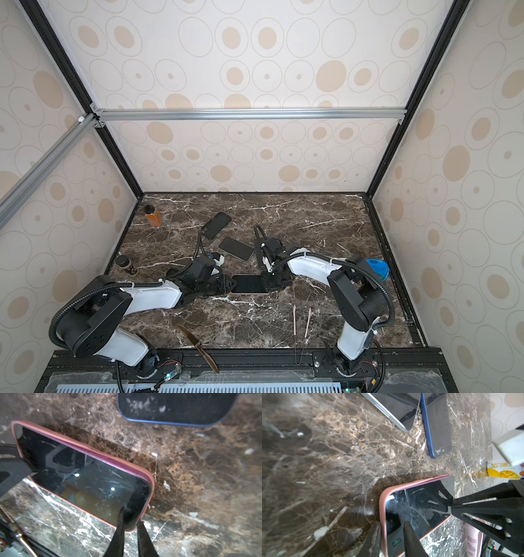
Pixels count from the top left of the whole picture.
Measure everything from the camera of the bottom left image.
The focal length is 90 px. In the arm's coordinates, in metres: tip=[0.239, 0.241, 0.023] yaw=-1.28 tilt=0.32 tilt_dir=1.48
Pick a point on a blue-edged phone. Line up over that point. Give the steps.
Blue-edged phone: at (177, 407)
Going straight down, the gripper lands at: (129, 526)
Gap right in the image ~ 0.029 m
Gap up in the image ~ 0.097 m
Image right, in the arm's axes = (cos(yaw), sin(yaw)) = (cos(-1.28), sin(-1.28)) = (0.287, -0.958)
Image up, in the arm's axes = (-sin(yaw), cos(yaw)) = (0.958, 0.287)
Move = gap right * image right + gap up * image up = 0.029 * (0.287, -0.958) + 0.097 * (0.958, 0.287) = (0.101, 0.000) m
Goal = tip + move = (0.239, 0.241) + (0.101, 0.000) = (0.340, 0.241) m
Distance to move = sqrt(0.101**2 + 0.000**2) = 0.101 m
Lined up already (within 0.02 m)? 0.101 >= 0.02, so no
